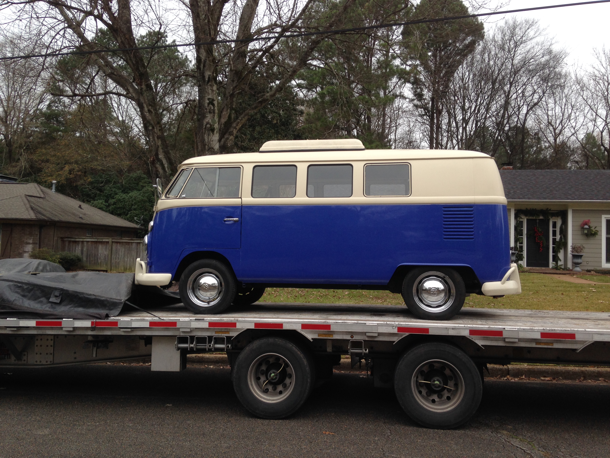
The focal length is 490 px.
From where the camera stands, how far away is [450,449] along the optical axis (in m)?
4.58

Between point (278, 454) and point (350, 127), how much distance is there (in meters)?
15.0

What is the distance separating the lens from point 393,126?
2745 centimetres

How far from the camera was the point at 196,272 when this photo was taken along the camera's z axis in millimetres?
6504

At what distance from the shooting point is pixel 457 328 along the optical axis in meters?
5.07

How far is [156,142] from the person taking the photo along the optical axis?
49.1 feet

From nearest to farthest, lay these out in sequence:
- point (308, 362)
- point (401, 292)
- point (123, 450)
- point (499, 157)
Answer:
point (123, 450), point (308, 362), point (401, 292), point (499, 157)

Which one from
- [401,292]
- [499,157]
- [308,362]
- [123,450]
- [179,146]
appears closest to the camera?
[123,450]

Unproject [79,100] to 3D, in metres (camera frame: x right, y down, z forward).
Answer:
(-6.95, -3.97, 15.19)

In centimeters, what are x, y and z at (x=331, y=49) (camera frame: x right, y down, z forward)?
(95, -646, 1775)

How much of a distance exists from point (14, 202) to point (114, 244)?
5250mm

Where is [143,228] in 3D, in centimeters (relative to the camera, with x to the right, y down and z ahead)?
(-1052, -3, 3219)

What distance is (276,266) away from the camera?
633 centimetres

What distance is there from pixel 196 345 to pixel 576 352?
4058 mm

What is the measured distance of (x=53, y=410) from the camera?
5.77 meters

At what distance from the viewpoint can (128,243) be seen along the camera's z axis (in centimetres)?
2386

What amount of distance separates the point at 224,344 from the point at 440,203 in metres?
3.05

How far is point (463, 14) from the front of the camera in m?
15.3

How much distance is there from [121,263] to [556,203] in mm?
19645

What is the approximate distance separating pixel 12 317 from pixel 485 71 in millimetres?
34090

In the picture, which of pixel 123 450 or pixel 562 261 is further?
pixel 562 261

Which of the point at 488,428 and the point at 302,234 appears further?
the point at 302,234

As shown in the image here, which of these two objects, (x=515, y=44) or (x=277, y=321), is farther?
(x=515, y=44)
